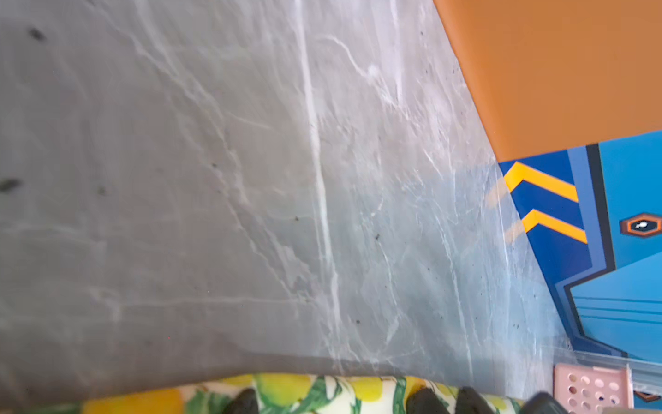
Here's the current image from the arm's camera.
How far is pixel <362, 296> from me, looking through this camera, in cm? Pixel <362, 296> sits about 14.0 centimetres away.
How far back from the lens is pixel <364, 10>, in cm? Somewhere near 16.2 centimetres.
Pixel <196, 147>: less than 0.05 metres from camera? No
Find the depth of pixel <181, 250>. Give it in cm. Close to 9.1 centimetres.
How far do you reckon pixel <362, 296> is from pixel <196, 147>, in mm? It's about 88 millimetres.
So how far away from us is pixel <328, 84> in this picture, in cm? 13.9 centimetres from the camera.
